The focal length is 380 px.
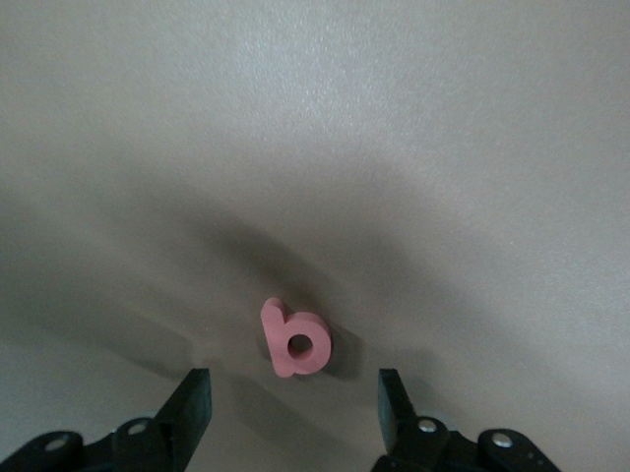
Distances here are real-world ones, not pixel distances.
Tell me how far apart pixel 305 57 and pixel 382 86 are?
0.097 feet

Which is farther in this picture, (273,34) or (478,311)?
(478,311)

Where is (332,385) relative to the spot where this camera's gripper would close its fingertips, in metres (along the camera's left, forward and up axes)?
(-0.017, 0.004, -0.002)

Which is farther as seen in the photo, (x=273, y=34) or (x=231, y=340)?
(x=231, y=340)

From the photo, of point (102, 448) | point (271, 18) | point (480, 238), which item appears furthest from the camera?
point (480, 238)

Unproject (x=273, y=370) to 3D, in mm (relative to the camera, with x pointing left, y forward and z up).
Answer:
(20, 166, -57)

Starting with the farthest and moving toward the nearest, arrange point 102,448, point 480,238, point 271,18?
point 480,238 > point 271,18 > point 102,448

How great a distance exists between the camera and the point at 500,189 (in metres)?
0.15

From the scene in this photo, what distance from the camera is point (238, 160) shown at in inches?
5.68

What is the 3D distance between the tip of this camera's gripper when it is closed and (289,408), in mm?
15

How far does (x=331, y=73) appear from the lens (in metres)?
0.14

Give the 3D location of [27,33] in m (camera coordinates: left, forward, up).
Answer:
(0.101, 0.132, 0.072)

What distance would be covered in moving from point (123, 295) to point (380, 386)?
11.0 centimetres

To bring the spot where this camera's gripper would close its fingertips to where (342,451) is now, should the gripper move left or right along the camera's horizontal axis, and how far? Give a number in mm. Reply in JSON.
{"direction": "right", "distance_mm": 22}

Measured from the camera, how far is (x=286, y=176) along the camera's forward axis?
14.6 cm

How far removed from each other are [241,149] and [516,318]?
133mm

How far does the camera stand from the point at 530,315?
0.16 meters

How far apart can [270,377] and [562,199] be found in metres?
0.14

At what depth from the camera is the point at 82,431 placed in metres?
0.17

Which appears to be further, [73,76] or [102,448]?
[73,76]

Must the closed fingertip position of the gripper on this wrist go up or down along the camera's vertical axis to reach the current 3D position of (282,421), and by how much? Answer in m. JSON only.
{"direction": "down", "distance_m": 0.020}

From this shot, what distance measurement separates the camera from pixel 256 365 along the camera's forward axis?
6.51 inches

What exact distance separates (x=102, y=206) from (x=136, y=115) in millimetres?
38

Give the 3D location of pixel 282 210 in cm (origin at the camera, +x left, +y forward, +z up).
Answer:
(1.4, 14.9, 1.1)

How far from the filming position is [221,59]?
13.5 centimetres

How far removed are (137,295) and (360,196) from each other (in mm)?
100

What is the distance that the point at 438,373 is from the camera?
0.17 meters
